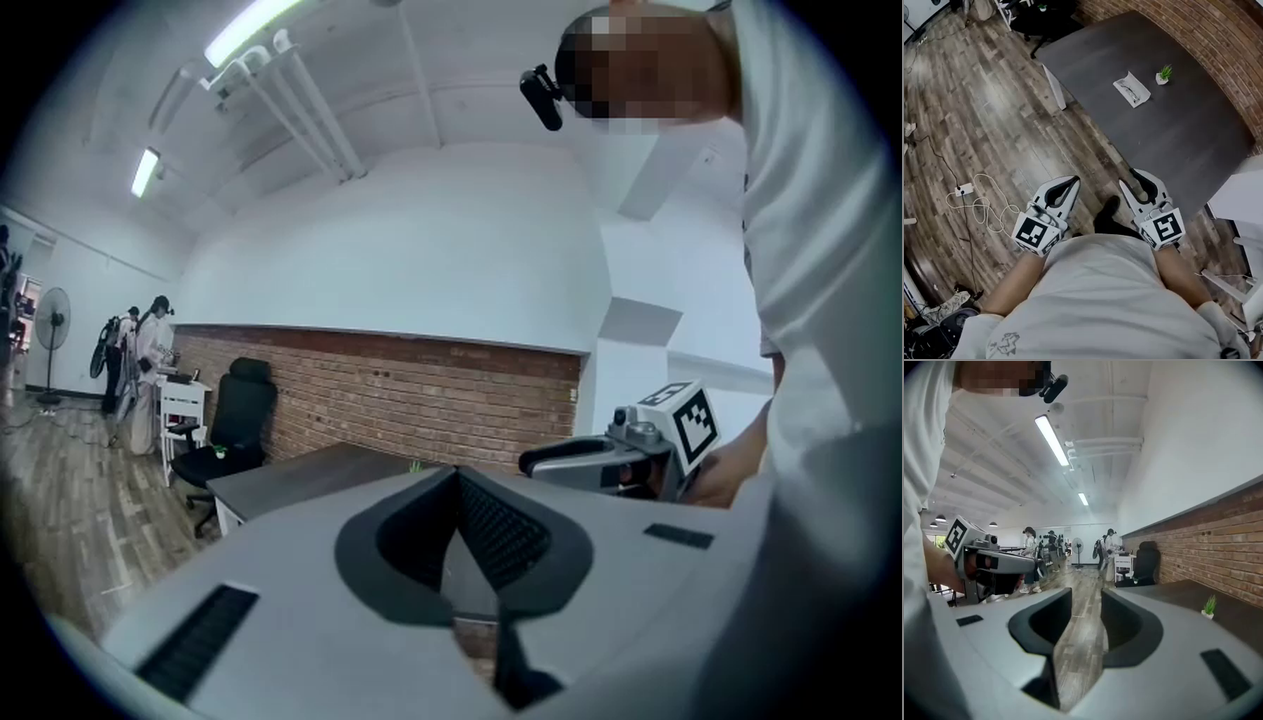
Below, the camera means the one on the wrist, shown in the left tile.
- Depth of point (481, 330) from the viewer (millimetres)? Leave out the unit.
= 1039
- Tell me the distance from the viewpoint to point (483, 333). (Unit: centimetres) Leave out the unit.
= 103.6
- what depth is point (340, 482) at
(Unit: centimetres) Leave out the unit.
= 69.6
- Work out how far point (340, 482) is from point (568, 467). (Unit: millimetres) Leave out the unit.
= 842
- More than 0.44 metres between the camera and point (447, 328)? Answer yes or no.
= yes
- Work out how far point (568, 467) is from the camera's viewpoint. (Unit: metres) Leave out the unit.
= 0.158
